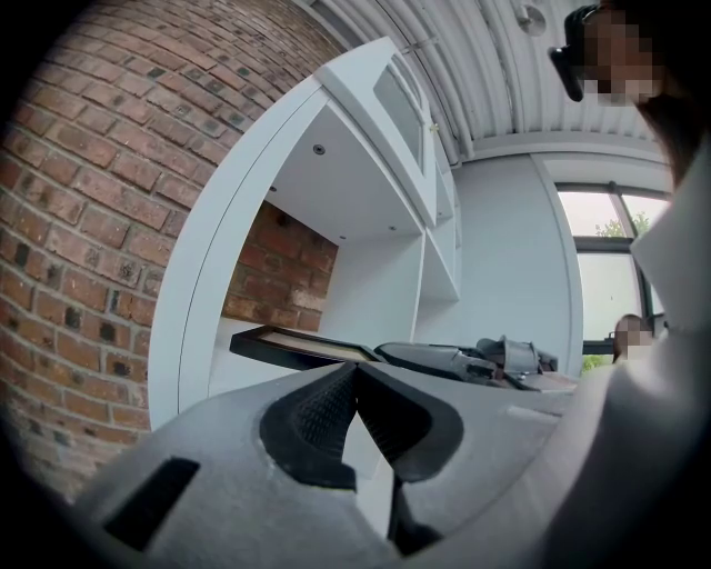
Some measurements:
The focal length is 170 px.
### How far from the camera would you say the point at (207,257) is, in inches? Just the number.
2.6

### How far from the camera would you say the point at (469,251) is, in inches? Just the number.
42.0

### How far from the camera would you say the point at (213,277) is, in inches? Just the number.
2.7

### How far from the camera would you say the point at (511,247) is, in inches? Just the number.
35.3

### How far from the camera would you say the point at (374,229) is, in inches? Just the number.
12.5

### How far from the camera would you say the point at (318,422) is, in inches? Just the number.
2.6

